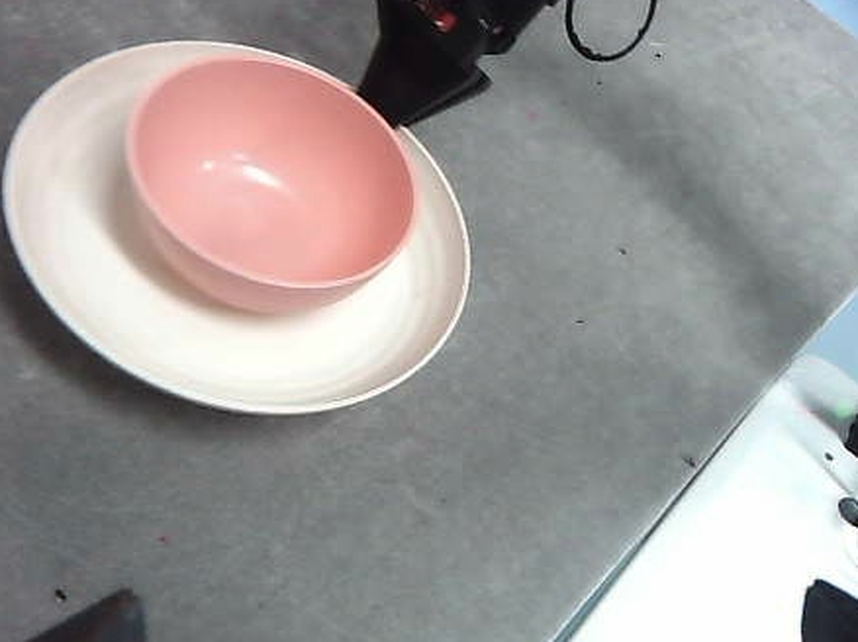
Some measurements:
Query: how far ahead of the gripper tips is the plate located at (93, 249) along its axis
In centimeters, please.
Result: 31.2 centimeters.
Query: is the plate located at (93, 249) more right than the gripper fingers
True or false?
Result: False.
